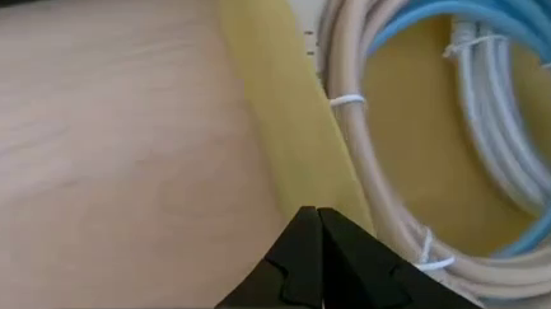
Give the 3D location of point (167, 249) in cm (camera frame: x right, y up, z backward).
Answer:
(-3.6, -3.1, -13.6)

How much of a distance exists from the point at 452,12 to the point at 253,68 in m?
0.075

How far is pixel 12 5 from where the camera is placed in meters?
0.131

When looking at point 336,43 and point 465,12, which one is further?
point 465,12

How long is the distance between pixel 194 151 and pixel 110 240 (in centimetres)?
3.9

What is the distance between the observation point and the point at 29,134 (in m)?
0.129

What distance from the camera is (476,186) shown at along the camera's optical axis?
162mm

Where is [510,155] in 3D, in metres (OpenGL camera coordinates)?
(0.089, 0.000, -0.155)

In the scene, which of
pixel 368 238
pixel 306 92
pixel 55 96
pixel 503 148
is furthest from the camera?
pixel 503 148

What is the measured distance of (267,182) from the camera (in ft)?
0.484

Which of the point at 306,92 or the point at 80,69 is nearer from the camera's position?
the point at 306,92

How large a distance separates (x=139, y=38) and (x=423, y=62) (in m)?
0.110

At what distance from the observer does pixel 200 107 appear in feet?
0.468

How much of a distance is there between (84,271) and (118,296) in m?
0.013

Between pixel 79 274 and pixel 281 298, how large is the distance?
93mm

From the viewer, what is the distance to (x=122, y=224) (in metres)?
0.133

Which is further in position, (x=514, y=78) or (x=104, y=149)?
(x=514, y=78)

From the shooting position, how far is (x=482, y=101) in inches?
6.22

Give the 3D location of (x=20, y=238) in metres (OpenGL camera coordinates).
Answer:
(-0.078, -0.026, -0.126)

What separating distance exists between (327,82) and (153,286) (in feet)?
0.281

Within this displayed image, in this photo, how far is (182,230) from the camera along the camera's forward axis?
0.138 metres

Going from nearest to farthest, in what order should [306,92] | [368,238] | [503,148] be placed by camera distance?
[368,238]
[306,92]
[503,148]

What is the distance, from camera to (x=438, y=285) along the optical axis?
65 millimetres
